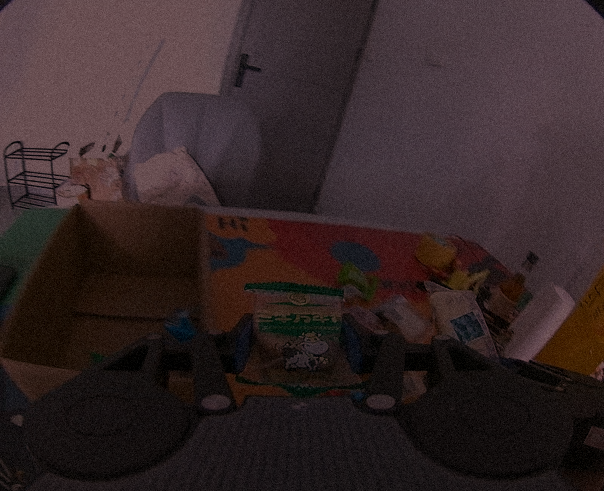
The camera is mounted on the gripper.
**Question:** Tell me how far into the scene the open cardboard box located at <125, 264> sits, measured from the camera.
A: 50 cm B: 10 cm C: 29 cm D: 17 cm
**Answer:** C: 29 cm

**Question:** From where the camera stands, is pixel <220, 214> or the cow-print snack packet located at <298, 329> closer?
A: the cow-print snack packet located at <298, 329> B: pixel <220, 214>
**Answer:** A: the cow-print snack packet located at <298, 329>

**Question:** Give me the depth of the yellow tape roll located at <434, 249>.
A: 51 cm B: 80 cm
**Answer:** A: 51 cm

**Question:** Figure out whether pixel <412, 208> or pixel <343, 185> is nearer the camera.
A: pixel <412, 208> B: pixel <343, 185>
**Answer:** A: pixel <412, 208>

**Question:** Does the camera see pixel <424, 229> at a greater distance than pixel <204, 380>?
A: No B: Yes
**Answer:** B: Yes

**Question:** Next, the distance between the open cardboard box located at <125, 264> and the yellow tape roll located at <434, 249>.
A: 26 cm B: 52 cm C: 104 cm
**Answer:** B: 52 cm

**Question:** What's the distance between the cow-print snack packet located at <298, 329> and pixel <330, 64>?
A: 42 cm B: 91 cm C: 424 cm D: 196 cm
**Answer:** D: 196 cm

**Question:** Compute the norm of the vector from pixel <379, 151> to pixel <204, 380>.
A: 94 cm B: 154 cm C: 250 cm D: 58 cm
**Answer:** B: 154 cm

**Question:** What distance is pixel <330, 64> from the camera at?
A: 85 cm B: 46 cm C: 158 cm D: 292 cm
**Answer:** C: 158 cm

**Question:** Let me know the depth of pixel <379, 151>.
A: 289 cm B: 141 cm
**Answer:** B: 141 cm

